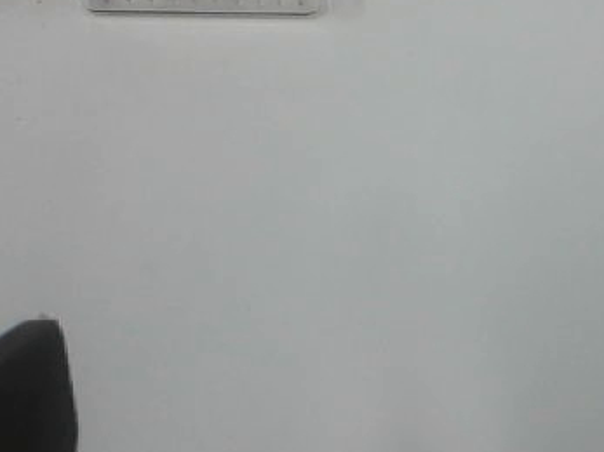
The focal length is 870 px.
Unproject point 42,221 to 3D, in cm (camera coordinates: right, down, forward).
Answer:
(-10.9, -0.3, 38.5)

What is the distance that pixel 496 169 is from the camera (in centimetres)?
39.4

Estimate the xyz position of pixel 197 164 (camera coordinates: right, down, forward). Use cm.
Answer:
(-4.7, -2.8, 39.8)

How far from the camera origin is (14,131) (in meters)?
0.409

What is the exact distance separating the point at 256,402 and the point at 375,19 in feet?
0.675

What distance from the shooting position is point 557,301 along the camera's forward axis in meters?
0.361

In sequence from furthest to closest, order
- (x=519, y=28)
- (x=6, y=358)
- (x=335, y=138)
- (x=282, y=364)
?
1. (x=519, y=28)
2. (x=335, y=138)
3. (x=282, y=364)
4. (x=6, y=358)

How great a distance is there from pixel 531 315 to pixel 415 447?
73mm

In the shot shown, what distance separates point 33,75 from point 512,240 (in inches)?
9.34

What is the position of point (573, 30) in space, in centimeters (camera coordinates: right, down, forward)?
(14.1, -10.2, 43.6)

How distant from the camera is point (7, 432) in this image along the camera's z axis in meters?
0.108

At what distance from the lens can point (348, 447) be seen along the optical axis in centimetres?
33.5

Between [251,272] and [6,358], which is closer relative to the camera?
[6,358]

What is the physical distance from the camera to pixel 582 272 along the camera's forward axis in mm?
367

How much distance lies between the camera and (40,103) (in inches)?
16.38

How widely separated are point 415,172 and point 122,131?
0.444 feet

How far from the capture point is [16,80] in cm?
42.3

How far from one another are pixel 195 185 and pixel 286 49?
0.291ft

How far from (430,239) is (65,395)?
26.7 cm

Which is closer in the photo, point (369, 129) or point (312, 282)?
point (312, 282)

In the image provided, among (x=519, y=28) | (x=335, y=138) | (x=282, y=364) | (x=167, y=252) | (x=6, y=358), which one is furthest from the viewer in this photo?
(x=519, y=28)

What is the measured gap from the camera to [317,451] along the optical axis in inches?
13.16

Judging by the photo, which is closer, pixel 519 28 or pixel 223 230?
pixel 223 230
